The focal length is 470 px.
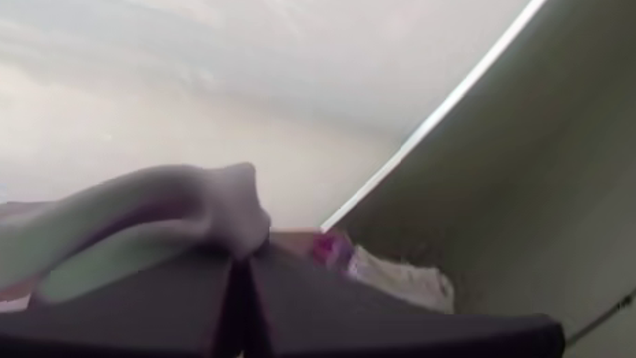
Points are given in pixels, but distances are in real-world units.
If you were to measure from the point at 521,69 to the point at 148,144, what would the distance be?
1218 millimetres

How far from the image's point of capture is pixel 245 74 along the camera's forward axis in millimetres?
815

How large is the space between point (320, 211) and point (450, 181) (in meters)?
0.694

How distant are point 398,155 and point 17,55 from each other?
1.007 meters

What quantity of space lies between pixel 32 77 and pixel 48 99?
0.054 meters

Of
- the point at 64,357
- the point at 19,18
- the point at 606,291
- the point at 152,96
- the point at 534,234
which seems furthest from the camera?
the point at 534,234

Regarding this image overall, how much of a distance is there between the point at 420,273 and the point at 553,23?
3.256ft

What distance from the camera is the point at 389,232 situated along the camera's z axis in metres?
1.915

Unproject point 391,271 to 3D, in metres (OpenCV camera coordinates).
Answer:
(0.141, 0.173, 0.870)

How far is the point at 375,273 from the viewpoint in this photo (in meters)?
0.841

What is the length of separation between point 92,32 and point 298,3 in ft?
1.111

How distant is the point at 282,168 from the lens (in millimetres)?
1100

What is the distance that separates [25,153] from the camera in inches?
27.91

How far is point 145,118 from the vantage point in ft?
2.569

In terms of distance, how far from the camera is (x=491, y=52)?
45.13 inches

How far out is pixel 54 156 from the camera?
747 mm

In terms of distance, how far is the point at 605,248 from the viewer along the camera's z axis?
171.0 cm

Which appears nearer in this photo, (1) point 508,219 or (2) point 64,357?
(2) point 64,357

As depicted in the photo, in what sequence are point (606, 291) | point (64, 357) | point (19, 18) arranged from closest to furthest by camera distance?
point (64, 357) < point (19, 18) < point (606, 291)

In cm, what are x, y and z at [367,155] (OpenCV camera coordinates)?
(13.0, -6.1, 123.6)

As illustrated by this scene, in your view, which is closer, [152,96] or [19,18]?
[19,18]

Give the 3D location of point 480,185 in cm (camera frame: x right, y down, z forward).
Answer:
(72.6, 4.0, 201.7)

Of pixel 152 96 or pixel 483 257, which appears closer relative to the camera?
pixel 152 96
